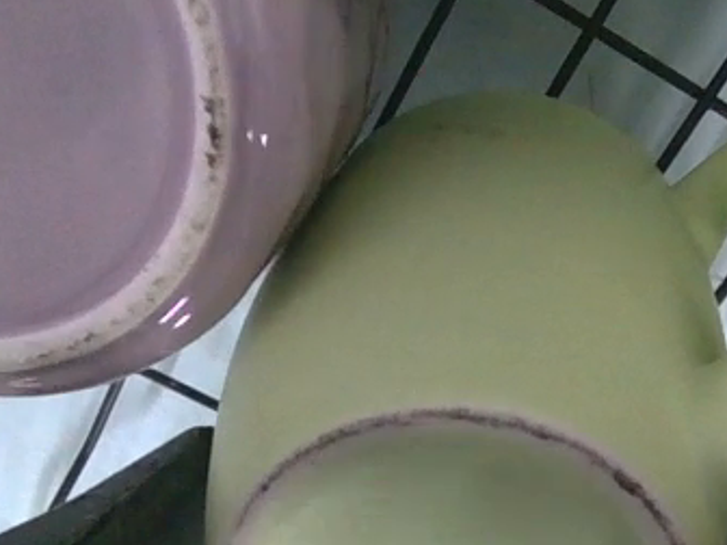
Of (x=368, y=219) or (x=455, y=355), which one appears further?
(x=368, y=219)

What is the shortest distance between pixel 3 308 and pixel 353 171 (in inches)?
2.04

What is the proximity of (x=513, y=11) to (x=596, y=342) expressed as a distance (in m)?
0.11

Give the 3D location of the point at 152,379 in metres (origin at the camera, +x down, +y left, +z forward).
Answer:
(0.028, 0.052, 0.243)

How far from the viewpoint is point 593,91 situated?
201 mm

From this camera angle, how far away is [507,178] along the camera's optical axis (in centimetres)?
12.7

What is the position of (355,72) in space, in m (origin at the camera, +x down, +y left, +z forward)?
(-0.026, 0.000, 0.128)

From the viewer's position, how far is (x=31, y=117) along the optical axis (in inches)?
4.24

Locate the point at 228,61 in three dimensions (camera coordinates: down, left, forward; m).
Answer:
(-0.021, 0.013, 0.101)

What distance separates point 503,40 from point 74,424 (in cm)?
14.9

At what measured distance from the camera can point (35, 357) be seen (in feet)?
0.39

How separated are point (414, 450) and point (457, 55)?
0.12 metres

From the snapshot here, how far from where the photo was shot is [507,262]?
0.369ft

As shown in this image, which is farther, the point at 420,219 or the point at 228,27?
the point at 420,219

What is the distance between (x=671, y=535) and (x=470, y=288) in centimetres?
3.6

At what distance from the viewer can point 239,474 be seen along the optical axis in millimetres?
107

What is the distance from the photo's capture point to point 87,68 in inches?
4.11

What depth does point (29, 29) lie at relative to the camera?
0.10 metres

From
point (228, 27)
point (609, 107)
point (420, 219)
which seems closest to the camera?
point (228, 27)

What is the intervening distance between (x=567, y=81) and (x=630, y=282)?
96 mm

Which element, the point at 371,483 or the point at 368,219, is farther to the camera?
the point at 368,219

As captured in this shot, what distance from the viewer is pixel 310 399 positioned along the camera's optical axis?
105 millimetres

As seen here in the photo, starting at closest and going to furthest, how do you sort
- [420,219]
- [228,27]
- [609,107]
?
[228,27] < [420,219] < [609,107]
